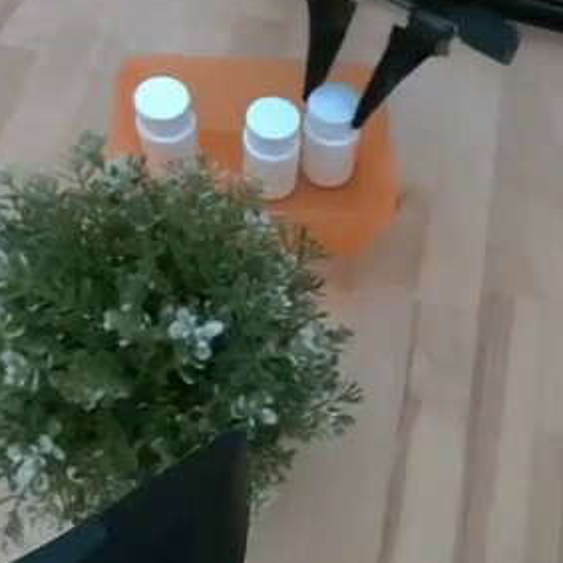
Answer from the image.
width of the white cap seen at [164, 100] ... 3.6 centimetres
